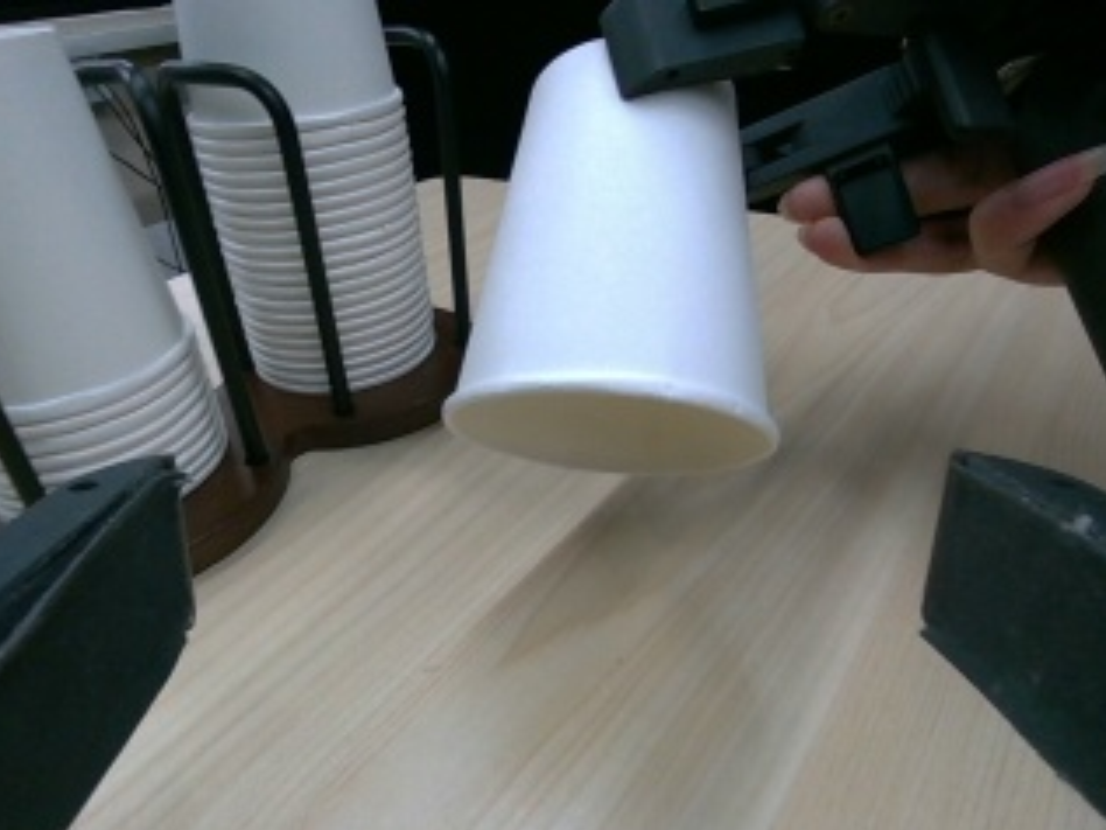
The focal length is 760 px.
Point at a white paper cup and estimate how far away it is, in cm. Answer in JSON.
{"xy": [614, 372], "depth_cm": 14.8}
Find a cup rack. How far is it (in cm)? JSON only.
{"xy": [288, 425], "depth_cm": 27.2}
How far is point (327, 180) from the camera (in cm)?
24.8
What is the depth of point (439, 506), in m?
0.246
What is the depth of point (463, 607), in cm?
20.8
